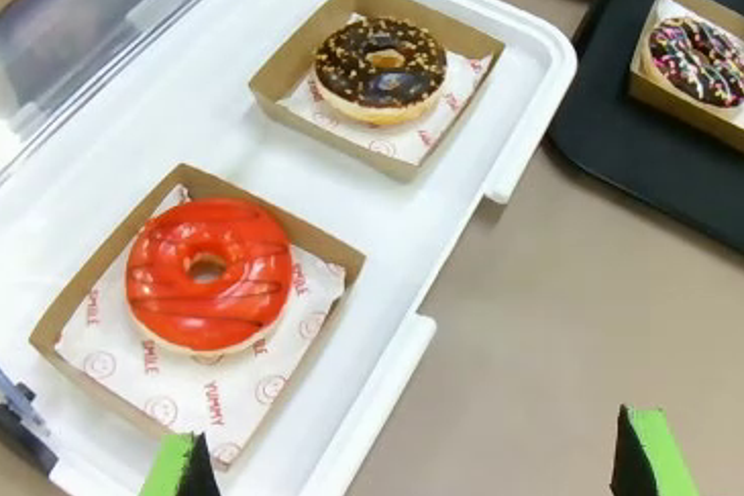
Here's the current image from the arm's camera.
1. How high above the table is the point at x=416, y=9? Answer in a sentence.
Relative to the table, the height of the point at x=416, y=9 is 3 centimetres.
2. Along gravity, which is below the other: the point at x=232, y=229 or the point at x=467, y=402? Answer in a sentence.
The one that's lower is the point at x=467, y=402.
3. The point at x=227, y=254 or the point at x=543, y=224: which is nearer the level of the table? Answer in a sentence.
The one that's lower is the point at x=543, y=224.
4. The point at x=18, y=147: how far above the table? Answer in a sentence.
The point at x=18, y=147 is 19 centimetres above the table.
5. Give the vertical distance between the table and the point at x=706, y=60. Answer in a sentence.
Relative to the table, the height of the point at x=706, y=60 is 4 centimetres.
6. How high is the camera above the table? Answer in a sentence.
The camera is 39 centimetres above the table.
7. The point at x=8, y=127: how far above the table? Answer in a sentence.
Measured up from the table, the point at x=8, y=127 is at 19 centimetres.
